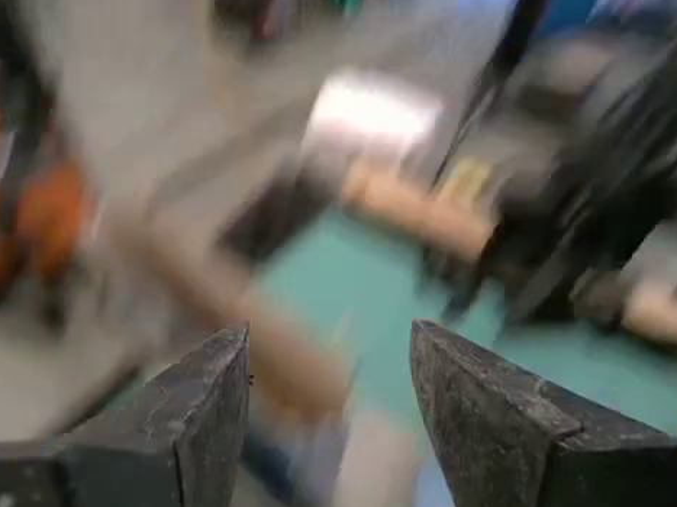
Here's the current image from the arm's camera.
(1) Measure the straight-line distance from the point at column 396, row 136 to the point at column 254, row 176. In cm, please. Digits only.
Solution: 104.7
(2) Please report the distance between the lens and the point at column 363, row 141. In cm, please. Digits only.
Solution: 163.0
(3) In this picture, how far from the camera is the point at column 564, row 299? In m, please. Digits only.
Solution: 0.396
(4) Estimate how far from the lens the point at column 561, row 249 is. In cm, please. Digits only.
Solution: 41.9
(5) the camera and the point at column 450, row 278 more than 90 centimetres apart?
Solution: nope
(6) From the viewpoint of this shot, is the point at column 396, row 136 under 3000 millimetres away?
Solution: yep
